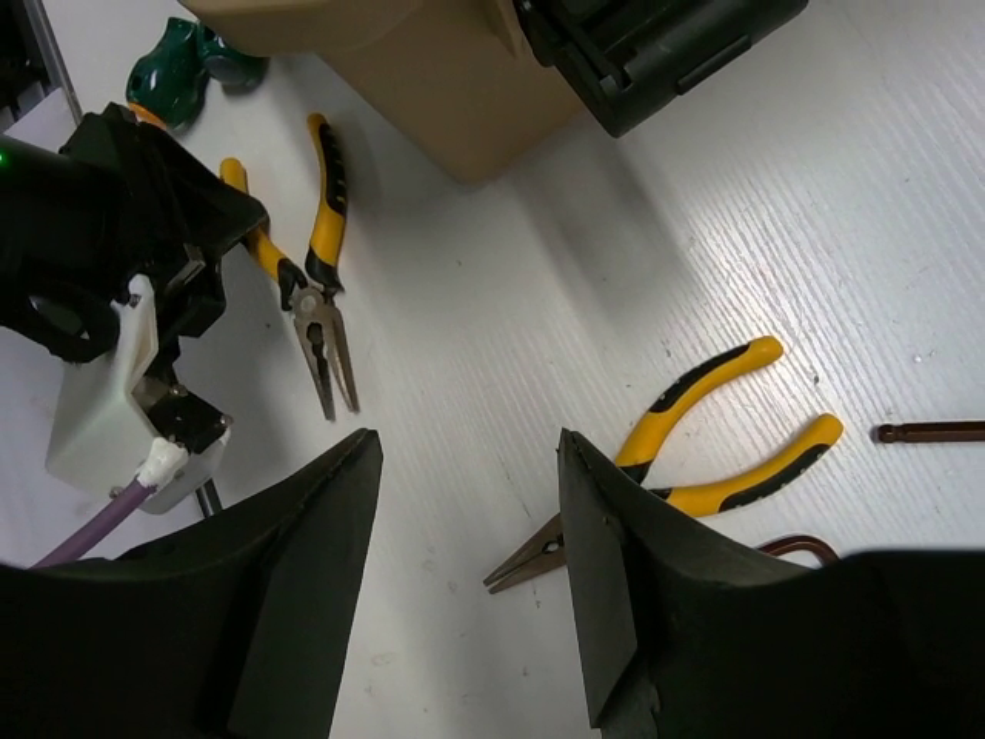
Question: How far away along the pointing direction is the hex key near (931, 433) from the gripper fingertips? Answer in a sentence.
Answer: Along where the gripper points, the separation between its tips and the hex key near (931, 433) is 5.1 centimeters.

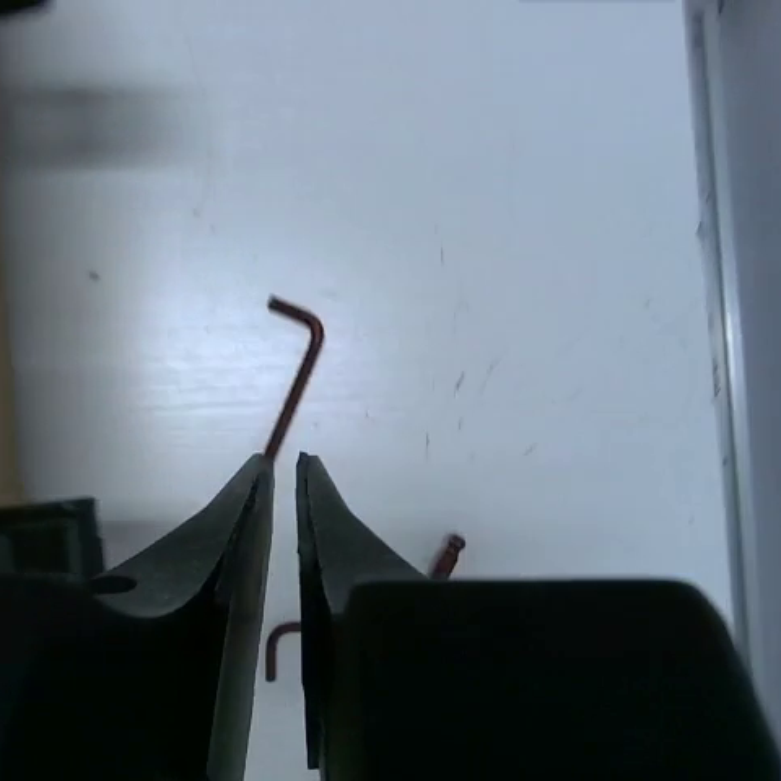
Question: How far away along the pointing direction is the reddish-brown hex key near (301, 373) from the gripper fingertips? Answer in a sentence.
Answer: Along where the gripper points, the separation between its tips and the reddish-brown hex key near (301, 373) is 17.6 centimeters.

